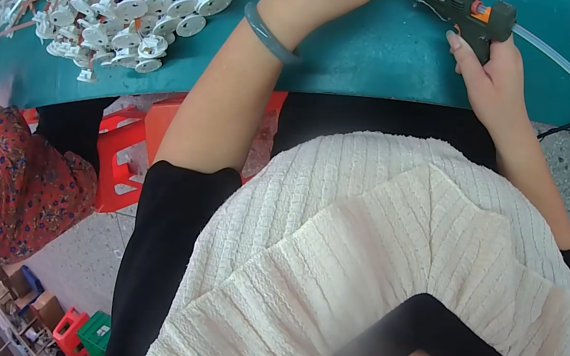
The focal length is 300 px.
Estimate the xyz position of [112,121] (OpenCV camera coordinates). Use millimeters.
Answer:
(-821, -253, 1185)

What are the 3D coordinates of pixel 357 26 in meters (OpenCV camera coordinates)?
(0.074, -0.172, 0.294)

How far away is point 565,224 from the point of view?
221 mm

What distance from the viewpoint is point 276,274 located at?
16.2cm

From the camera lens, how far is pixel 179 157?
263mm

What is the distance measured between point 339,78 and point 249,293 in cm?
25.4

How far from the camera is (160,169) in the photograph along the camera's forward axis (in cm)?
26.7

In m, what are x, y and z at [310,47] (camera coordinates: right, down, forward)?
(0.024, -0.150, 0.316)

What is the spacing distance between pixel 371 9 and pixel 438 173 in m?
0.21

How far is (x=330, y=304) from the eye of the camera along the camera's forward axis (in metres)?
0.15

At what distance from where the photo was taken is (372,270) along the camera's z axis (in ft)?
0.51

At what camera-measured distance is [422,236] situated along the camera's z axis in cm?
17.1

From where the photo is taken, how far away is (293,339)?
13.8cm

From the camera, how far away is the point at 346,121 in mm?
438

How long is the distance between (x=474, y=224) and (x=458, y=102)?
187mm

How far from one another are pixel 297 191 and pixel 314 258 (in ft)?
0.15

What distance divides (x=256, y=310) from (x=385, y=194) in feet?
0.36
